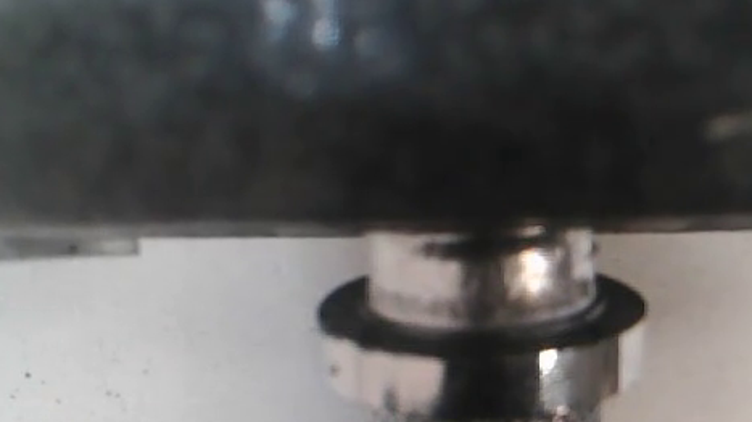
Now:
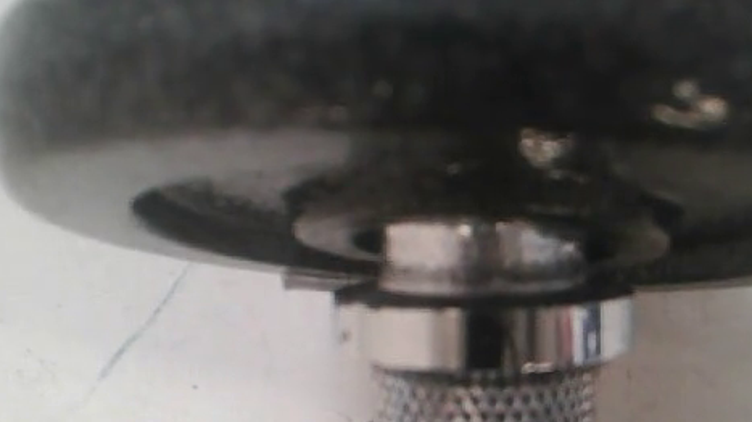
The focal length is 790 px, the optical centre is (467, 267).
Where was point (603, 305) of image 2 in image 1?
moved
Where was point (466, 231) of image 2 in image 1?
moved
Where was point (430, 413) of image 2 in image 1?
moved
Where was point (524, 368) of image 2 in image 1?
moved
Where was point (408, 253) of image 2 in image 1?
moved
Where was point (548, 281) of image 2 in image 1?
moved
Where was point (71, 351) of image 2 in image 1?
out of view
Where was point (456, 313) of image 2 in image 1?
moved
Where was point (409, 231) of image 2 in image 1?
moved
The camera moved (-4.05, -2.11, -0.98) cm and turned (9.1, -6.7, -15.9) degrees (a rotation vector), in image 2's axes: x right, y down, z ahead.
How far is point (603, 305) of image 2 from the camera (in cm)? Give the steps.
Same point in image 1: it moved, so can't triangulate
Depth by eye ≈ 7.8 cm
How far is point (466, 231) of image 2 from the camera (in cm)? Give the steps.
Same point in image 1: it moved, so can't triangulate
Depth by eye ≈ 7.4 cm
